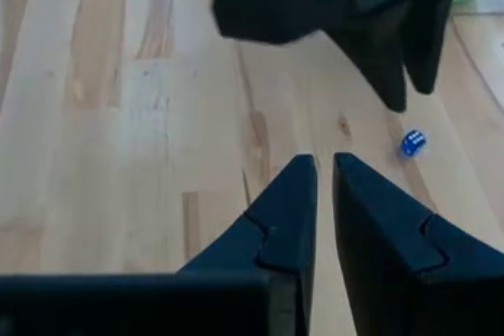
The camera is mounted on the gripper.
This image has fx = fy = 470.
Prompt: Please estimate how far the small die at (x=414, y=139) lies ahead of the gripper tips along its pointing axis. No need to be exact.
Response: The small die at (x=414, y=139): 23 centimeters.

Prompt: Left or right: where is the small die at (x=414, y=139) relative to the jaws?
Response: Looks like right.

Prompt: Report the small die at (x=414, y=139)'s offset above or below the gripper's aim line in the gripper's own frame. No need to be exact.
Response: Move 10 centimeters down.

